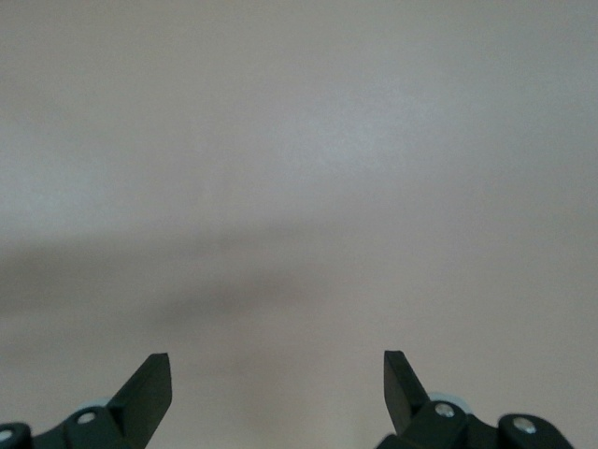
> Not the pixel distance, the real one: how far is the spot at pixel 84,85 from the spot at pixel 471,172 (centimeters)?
Roughly 63.4 cm in a straight line.
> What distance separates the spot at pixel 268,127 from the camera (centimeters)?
Close to 57.5 cm.
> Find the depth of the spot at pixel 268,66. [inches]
It's about 22.1 in away.
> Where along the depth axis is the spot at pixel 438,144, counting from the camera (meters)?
The camera is 0.572 m from the spot at pixel 438,144.
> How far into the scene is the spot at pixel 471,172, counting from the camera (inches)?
Close to 22.7 in.
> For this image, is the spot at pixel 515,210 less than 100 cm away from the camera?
Yes
